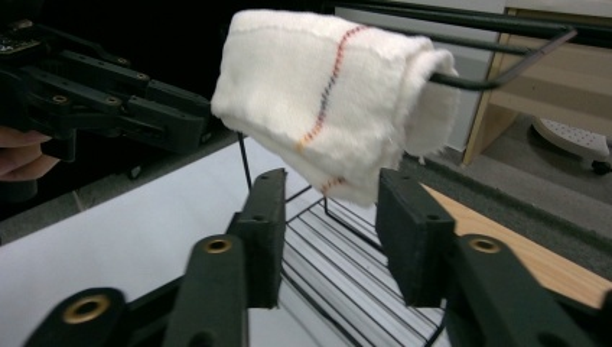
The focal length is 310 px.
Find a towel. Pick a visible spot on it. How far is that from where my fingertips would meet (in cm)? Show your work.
Where the fingertips would meet: pixel (330, 191), depth: about 11.2 cm
Towel: pixel (324, 90), depth: about 14.2 cm
Forward = object depth - fingertip depth = 14.2 - 11.2 = 3.0 cm
Right of the fingertips: about 0.0 cm
Down from the fingertips: about -4.4 cm
Total distance = sqrt(forward^2 + right^2 + down^2) = sqrt(3.0^2 + 0.0^2 + (-4.4)^2) = 5.3 cm
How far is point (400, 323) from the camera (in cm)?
31.2
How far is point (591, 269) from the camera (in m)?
1.018
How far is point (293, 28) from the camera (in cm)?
15.1
